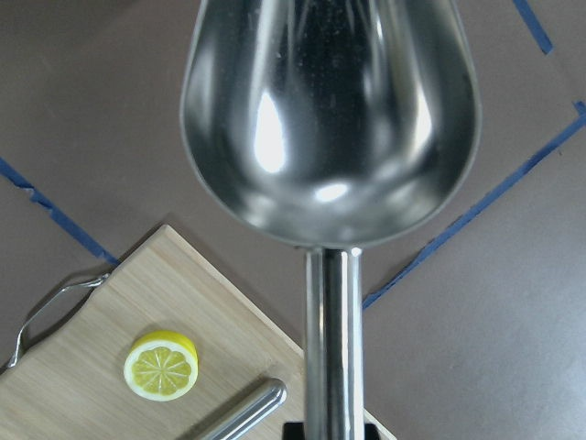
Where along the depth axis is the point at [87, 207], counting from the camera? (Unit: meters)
0.340 meters
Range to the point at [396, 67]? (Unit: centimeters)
10.5 centimeters
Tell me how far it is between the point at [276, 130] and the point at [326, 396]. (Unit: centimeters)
6.9 centimeters
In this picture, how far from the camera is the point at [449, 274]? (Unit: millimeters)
407 millimeters
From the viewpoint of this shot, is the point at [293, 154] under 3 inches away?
No
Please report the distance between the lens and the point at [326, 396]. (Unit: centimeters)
10.9 centimeters
